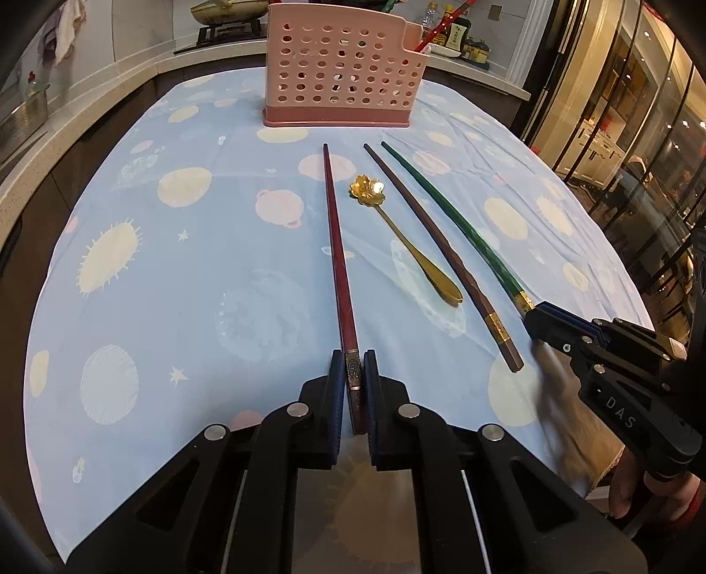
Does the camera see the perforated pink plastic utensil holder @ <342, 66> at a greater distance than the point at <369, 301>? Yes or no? yes
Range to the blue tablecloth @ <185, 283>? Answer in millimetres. approximately 137 millimetres
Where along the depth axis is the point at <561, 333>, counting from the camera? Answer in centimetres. approximately 12.7 centimetres
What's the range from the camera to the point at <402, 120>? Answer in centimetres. approximately 29.7 centimetres
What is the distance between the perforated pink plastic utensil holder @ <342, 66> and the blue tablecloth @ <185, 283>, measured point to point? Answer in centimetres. approximately 25.6 centimetres
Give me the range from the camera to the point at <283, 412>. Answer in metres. approximately 0.076 metres
